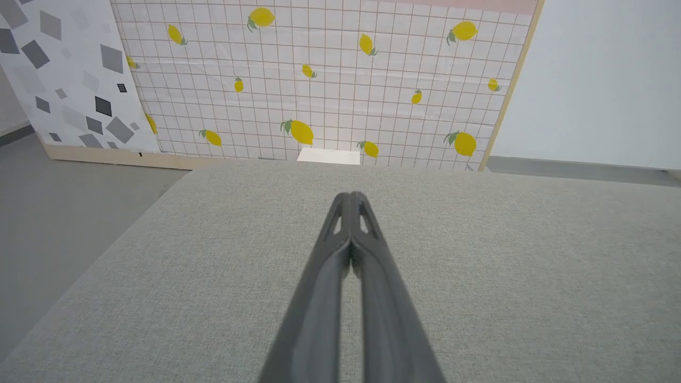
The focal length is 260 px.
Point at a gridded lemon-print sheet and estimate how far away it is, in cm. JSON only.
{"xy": [273, 77], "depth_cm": 83.0}
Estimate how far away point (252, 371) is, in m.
0.184
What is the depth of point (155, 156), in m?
1.027
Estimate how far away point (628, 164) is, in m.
1.105
